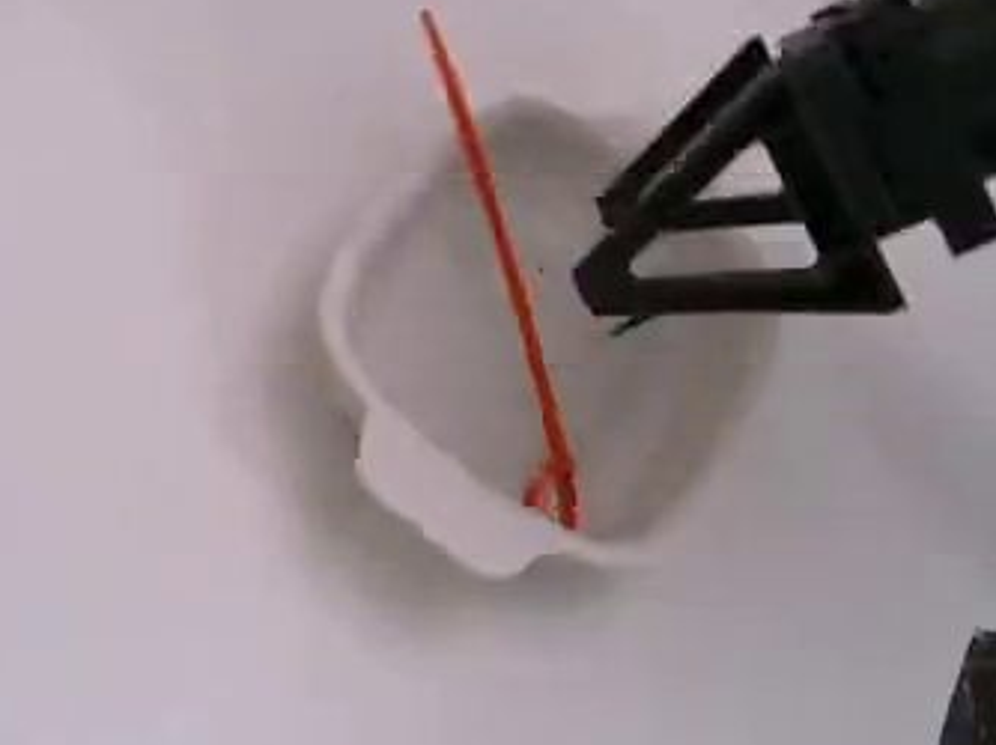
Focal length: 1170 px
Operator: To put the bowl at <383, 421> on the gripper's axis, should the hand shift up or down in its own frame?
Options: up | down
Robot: down
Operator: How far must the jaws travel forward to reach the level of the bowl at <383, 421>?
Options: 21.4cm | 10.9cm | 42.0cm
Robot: 21.4cm
